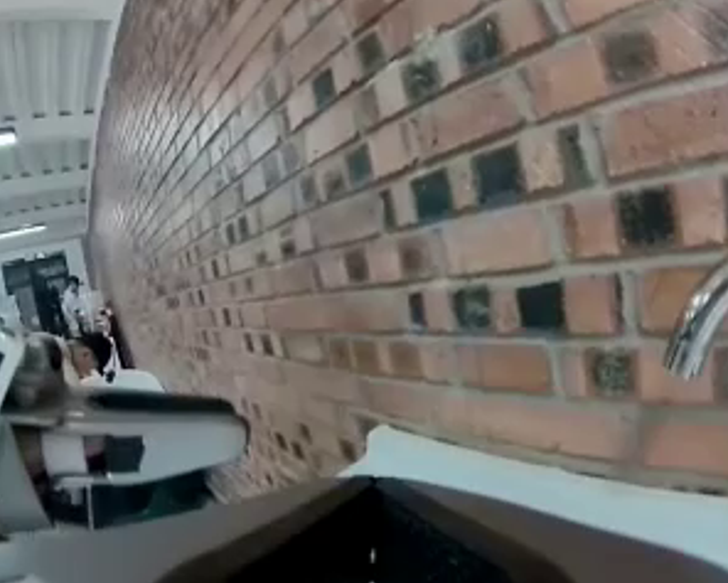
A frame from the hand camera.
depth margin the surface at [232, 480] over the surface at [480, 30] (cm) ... 106
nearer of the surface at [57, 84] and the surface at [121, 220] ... surface at [121, 220]
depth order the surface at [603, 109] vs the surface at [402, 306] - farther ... surface at [402, 306]
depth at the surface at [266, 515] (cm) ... 8
